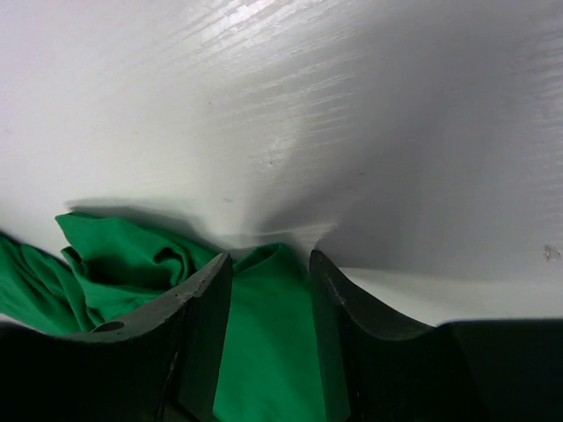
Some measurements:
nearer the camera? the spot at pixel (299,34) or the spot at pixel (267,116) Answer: spot at pixel (299,34)
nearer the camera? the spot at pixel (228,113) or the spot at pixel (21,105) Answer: spot at pixel (228,113)
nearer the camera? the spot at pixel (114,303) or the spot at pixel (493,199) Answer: spot at pixel (493,199)
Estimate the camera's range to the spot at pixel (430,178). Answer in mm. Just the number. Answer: 104
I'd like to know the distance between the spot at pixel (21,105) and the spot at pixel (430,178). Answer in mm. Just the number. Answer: 191
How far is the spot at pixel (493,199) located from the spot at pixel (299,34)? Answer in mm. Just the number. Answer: 72
